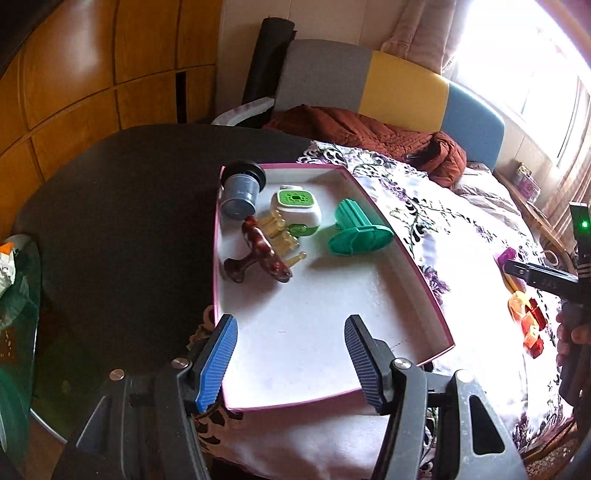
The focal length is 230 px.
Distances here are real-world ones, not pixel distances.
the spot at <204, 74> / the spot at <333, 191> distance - 122 cm
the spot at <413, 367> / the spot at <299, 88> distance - 109 cm
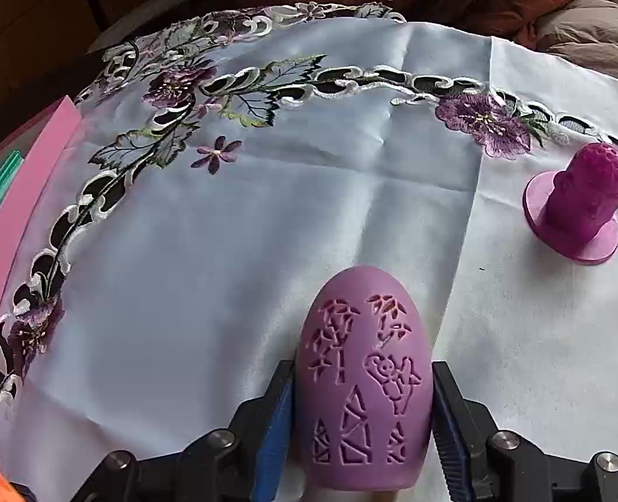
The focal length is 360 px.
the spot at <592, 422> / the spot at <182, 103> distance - 31 cm
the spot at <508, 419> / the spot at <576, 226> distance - 9 cm
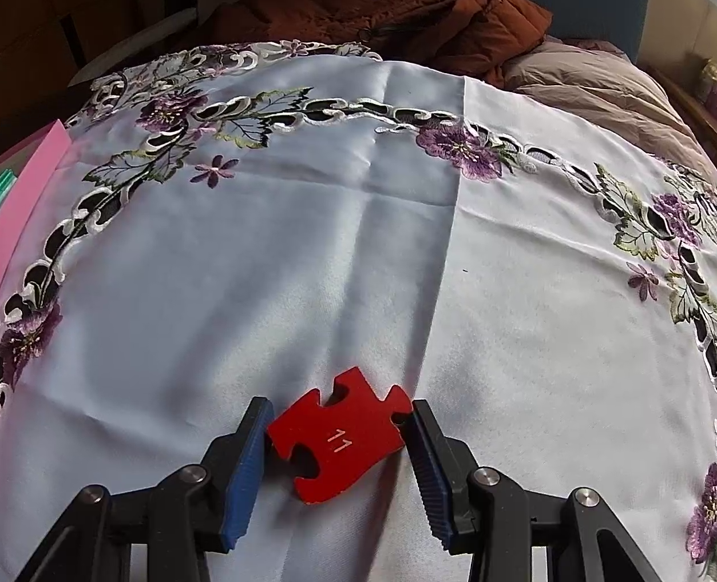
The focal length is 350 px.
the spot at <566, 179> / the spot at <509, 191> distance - 6 cm
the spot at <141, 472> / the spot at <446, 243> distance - 17 cm
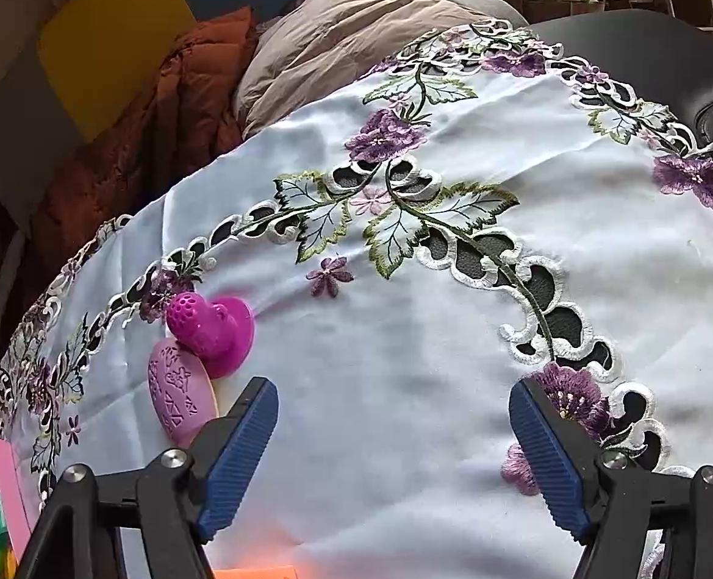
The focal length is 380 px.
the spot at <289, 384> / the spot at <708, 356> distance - 22 cm
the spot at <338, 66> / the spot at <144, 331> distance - 36 cm
